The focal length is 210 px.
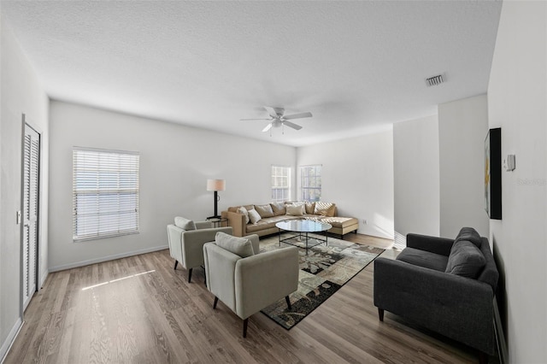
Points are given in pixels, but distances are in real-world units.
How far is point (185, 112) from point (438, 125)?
466cm

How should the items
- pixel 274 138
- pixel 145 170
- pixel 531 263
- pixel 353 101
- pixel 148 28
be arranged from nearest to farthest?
pixel 531 263, pixel 148 28, pixel 353 101, pixel 145 170, pixel 274 138

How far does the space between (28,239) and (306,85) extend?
393 cm

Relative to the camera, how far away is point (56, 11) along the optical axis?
1679 millimetres

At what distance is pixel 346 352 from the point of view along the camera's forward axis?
1764 mm

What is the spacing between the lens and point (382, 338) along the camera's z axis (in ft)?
6.24

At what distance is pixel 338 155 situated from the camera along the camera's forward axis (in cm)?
634

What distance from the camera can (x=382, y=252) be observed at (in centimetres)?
422

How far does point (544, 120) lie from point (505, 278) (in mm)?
1538

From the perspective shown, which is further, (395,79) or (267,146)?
(267,146)

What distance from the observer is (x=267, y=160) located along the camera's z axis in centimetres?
666

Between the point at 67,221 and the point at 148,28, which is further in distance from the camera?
the point at 67,221

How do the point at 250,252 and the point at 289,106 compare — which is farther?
the point at 289,106

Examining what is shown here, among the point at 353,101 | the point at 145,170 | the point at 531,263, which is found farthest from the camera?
the point at 145,170

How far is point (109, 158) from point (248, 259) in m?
3.53

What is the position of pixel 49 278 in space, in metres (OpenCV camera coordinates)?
(-3.31, 1.42, 3.12)

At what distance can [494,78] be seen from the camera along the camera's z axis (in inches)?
86.4

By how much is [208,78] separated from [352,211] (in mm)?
5029

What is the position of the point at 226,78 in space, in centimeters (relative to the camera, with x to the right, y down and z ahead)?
(-61, -132, 269)

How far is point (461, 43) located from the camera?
202cm

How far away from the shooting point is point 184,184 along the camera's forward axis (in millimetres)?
4762

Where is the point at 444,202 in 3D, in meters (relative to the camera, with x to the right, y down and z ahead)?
(2.84, 0.33, 3.49)

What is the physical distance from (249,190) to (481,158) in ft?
16.0
